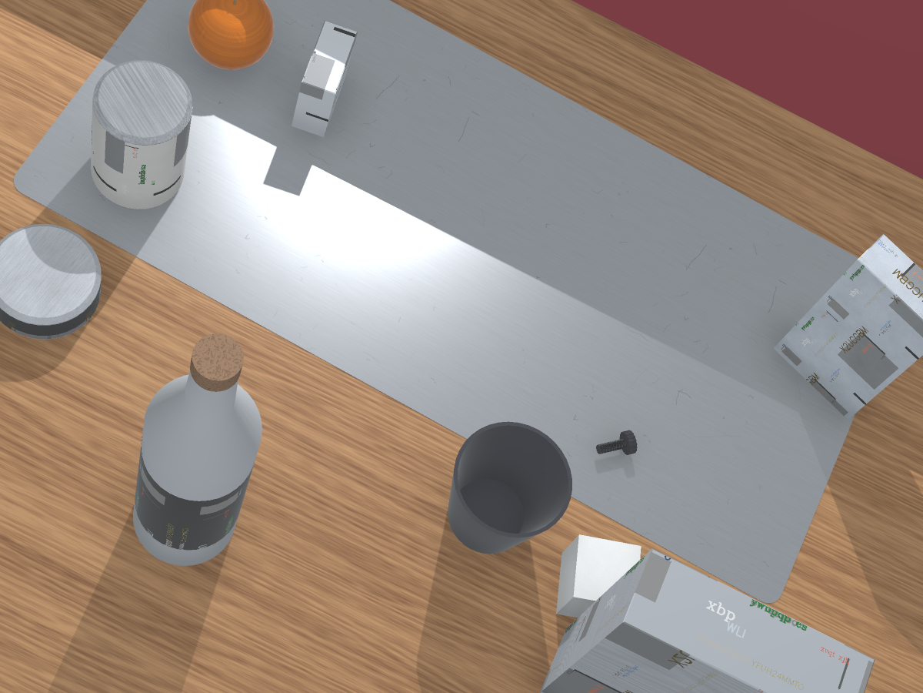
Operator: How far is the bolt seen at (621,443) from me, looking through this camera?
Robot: 1.33 meters.
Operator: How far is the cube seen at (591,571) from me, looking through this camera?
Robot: 1.24 meters.
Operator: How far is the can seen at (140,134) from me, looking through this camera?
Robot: 1.24 meters.
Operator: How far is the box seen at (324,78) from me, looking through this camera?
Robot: 1.34 meters.
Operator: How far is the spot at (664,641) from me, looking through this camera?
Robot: 1.06 meters.
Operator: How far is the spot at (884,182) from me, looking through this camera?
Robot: 1.51 meters.
